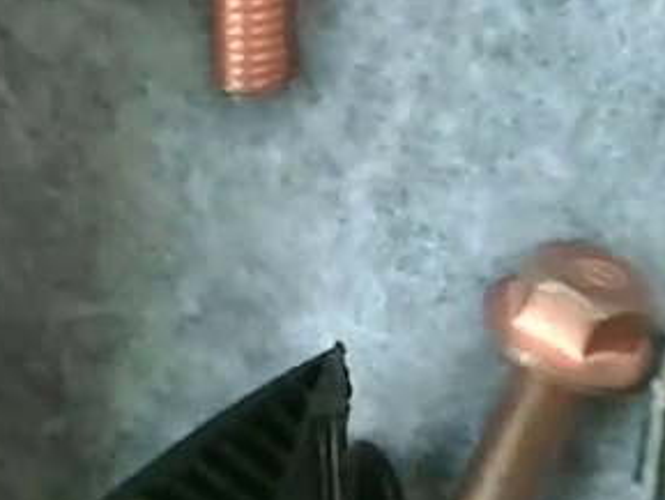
Which is farther away in this picture, the surface at (656, 3) or the surface at (399, 360)? Reply in plain English.
That's the surface at (399, 360).
From the camera, how far is the surface at (118, 478)? Reply in plain English.
Roughly 6.0 inches from the viewpoint.
how far the surface at (258, 381) from the surface at (118, 478)
Reply in plain English.
My estimate is 1.1 inches.
Pick the farther one: the surface at (309, 415) or the surface at (258, 381). Reply in plain English.
the surface at (258, 381)
Guess how far the surface at (364, 473) is from the lens. Reply in plain English.
Somewhere near 5.2 inches.
For this image, determine the depth of the surface at (318, 411). Reply in plain English.
Maybe 4.6 inches.
How far is the surface at (656, 3) located from the surface at (364, 473)? Reply in plain English.
Best guess: 2.6 inches.
